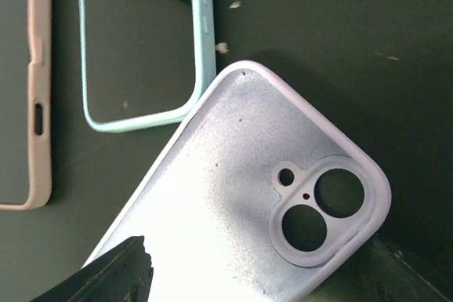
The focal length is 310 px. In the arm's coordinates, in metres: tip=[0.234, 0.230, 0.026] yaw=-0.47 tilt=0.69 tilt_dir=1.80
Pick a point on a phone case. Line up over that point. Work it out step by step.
Phone case: at (251, 216)
Going straight down, the gripper lands at: (278, 240)
Offset right in the picture: about -0.011 m
Offset up in the picture: about 0.008 m
Picture right, in the arm's axes = (cos(yaw), sin(yaw)) = (cos(-0.47), sin(-0.47)) = (0.892, -0.453)
Picture up, in the arm's axes = (-sin(yaw), cos(yaw)) = (0.453, 0.892)
Move = offset right * picture right + offset up * picture up = -0.011 * (0.892, -0.453) + 0.008 * (0.453, 0.892) = (-0.006, 0.012) m
Target = tip + move = (0.234, 0.230) + (-0.006, 0.012) = (0.228, 0.242) m
Length of the move = sqrt((-0.006)^2 + 0.012^2) = 0.013 m
Already lined up (within 0.02 m)? 0.013 < 0.02, so yes
